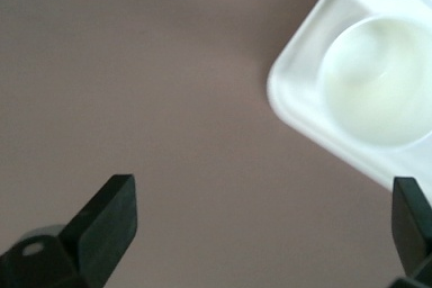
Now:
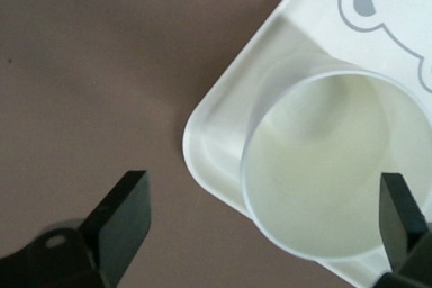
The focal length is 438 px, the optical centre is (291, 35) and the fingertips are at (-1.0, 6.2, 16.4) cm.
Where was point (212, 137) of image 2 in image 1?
[289, 83]
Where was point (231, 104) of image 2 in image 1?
[303, 57]
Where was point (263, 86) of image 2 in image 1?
[327, 42]
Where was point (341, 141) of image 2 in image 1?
[388, 81]
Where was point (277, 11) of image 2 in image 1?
out of view
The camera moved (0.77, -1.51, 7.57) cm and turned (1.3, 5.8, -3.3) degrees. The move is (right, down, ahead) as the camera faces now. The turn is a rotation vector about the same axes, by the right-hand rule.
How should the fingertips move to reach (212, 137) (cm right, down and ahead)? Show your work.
In image 1: (289, 83)
Lens distortion: small
With the camera's turn undone = (289, 83) rotated by (-1.3, -5.8, 3.3) degrees = (241, 92)
Parallax in y = 92 - 137 = -45 px
Pixels from centre = 92 - 35 = 57 px
Depth = (focal length * move down - pixels from centre * move ahead) / parallax = (438 * (-1.51) - 57 * 7.57) / (-45) = (-661.38 - 431.49) / (-45) = -1092.87 / (-45) = 24.3 cm
Right of the camera = (x - centre x) * depth / focal length = (212 - 291) * 24.3 / 438 = -4.4 cm
Down from the camera = (y - centre y) * depth / focal length = (137 - 35) * 24.3 / 438 = 5.7 cm
From the fingertips = (right, down, depth) - fingertips = (-4.4, 5.7, 24.3) - (-1.0, 6.2, 16.4) = (-3.4, -0.5, 7.9) cm
Would closing now pinch that exact spot? no
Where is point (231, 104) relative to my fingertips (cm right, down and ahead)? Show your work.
In image 1: (303, 57)
Lens distortion: small
With the camera's turn undone = (303, 57) rotated by (-1.3, -5.8, 3.3) degrees = (257, 66)
Parallax in y = 66 - 104 = -38 px
Pixels from centre = 66 - 35 = 31 px
Depth = (focal length * move down - pixels from centre * move ahead) / parallax = (438 * (-1.51) - 31 * 7.57) / (-38) = (-661.38 - 234.67) / (-38) = -896.05 / (-38) = 23.6 cm
Right of the camera = (x - centre x) * depth / focal length = (231 - 291) * 23.6 / 438 = -3.2 cm
Down from the camera = (y - centre y) * depth / focal length = (104 - 35) * 23.6 / 438 = 3.7 cm
From the fingertips = (right, down, depth) - fingertips = (-3.2, 3.7, 23.6) - (-1.0, 6.2, 16.4) = (-2.2, -2.5, 7.2) cm
Would closing now pinch that exact spot? no
